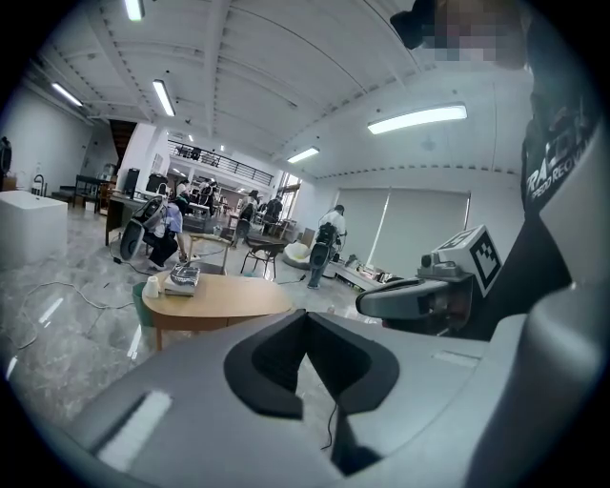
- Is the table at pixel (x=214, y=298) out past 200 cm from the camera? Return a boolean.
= False
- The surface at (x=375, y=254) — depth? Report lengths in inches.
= 126
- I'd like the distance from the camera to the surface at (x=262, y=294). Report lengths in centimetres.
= 103
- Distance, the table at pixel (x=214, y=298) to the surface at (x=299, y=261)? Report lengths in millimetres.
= 2812
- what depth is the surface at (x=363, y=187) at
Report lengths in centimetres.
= 358
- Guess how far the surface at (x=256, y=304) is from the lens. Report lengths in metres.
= 0.89
